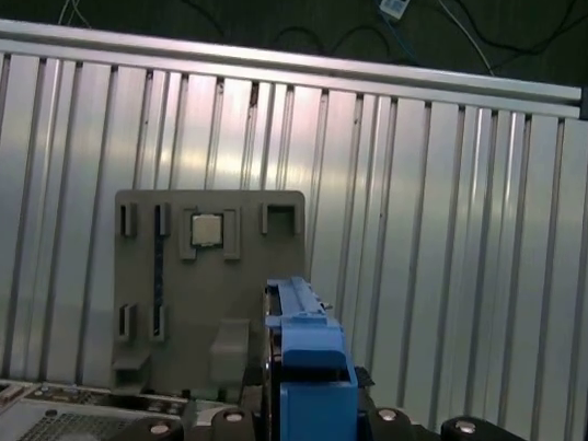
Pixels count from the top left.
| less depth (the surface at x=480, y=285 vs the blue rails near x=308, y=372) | blue rails near x=308, y=372 |
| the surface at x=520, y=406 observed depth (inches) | 19.7 |
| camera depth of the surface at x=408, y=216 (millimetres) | 499 |
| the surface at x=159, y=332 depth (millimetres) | 453 |
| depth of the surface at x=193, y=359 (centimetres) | 46.8 |
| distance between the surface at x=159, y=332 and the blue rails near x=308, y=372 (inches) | 14.6 |
